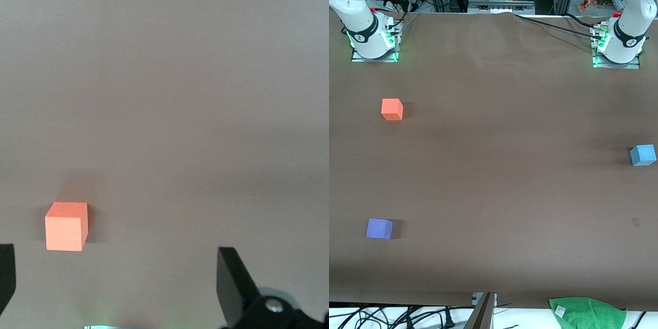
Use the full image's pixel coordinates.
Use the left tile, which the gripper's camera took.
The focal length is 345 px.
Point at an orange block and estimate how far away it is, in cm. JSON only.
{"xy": [66, 225], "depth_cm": 57.1}
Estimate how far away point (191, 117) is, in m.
0.58
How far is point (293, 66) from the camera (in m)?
0.56
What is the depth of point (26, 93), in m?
0.58
